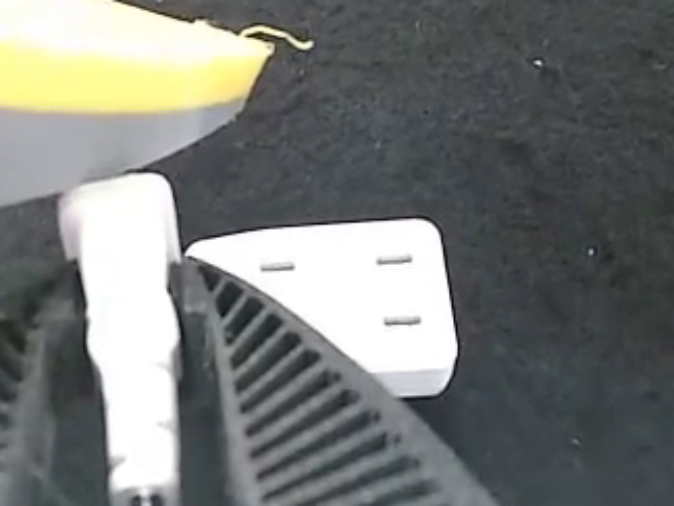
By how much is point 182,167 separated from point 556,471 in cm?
9.6

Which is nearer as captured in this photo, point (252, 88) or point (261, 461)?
point (261, 461)

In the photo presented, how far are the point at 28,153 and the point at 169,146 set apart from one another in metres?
0.023

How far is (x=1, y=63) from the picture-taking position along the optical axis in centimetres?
9.3

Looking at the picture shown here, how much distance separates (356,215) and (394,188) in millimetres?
10

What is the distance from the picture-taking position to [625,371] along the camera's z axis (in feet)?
0.629

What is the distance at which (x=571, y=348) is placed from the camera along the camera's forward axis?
0.193 m

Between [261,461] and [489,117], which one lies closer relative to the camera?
[261,461]

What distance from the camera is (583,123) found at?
215 mm

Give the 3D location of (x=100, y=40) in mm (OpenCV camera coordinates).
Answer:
(-27, -24, 104)

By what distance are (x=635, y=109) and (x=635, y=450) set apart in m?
0.075

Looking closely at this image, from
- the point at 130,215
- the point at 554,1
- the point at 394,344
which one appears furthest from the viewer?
the point at 554,1

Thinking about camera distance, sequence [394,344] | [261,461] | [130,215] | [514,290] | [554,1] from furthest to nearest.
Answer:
[554,1]
[514,290]
[394,344]
[130,215]
[261,461]

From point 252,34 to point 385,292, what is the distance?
0.081 m

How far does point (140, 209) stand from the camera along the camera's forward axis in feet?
0.410

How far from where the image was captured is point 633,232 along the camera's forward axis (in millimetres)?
204

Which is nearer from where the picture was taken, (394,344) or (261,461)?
(261,461)

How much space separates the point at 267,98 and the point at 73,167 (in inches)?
4.27

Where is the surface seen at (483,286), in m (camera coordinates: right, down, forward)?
(0.029, 0.006, 0.198)

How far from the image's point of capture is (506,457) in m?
0.184

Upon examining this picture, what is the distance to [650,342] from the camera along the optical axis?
0.638ft

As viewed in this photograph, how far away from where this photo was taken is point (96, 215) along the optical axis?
0.407ft

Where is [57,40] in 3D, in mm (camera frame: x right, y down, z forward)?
(-30, -23, 99)
